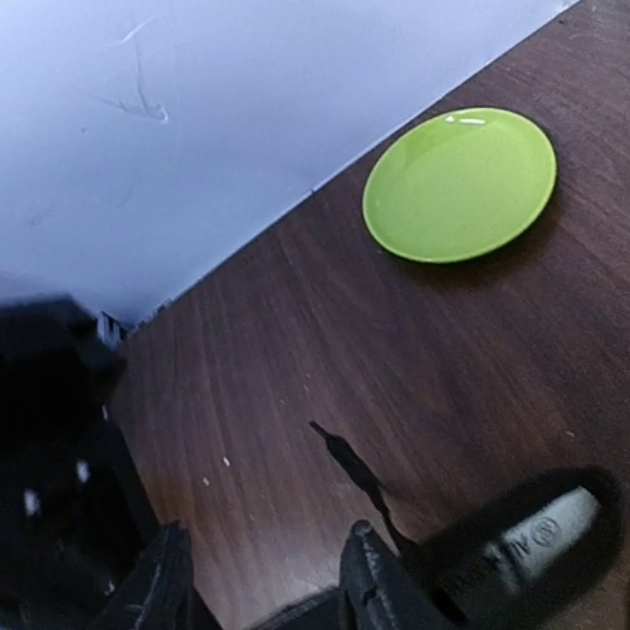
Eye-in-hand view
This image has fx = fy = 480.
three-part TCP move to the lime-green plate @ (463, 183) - Right by 15.1 cm, up by 2.4 cm and forward by 27.1 cm.
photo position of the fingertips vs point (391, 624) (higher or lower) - Higher.
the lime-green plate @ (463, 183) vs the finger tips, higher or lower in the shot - Higher.
